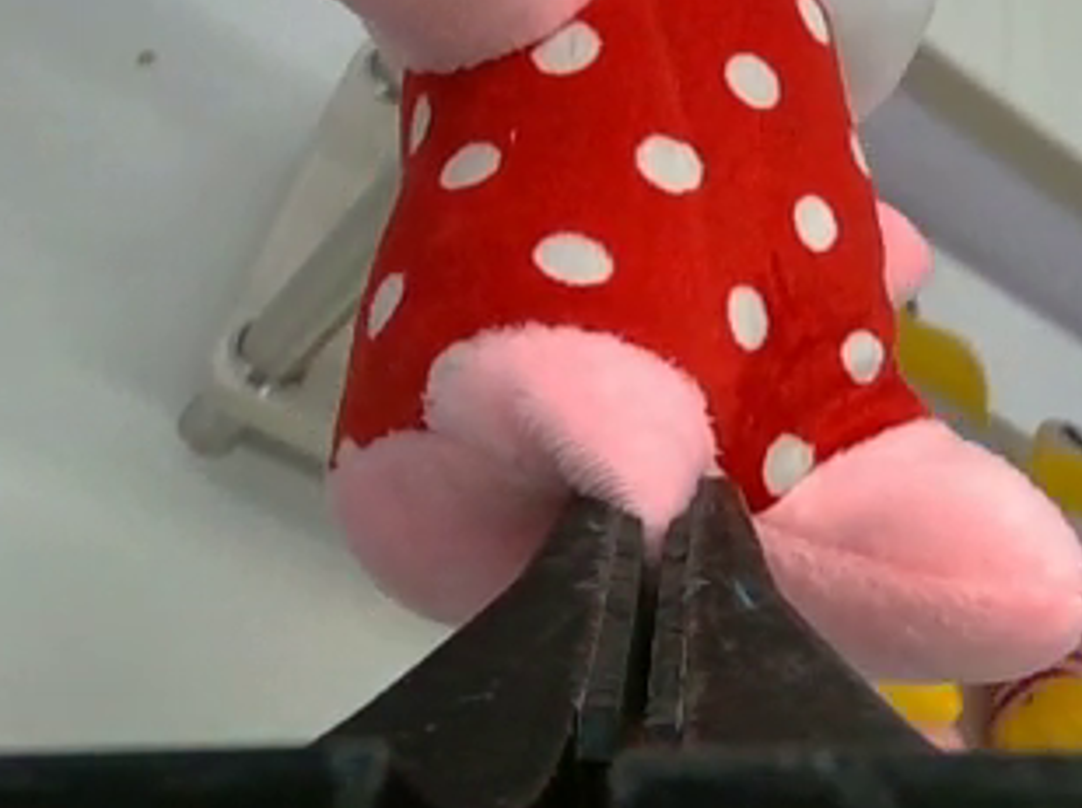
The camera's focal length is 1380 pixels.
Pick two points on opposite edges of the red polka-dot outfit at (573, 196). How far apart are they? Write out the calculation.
Real size ≈ 6.2 cm
Edges: (403, 168), (879, 247)
Apparent size = sqrt((879 - 403)^2 + (247 - 168)^2) = 483 px
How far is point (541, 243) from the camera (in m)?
0.15
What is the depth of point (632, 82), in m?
0.17
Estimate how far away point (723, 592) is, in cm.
10.5
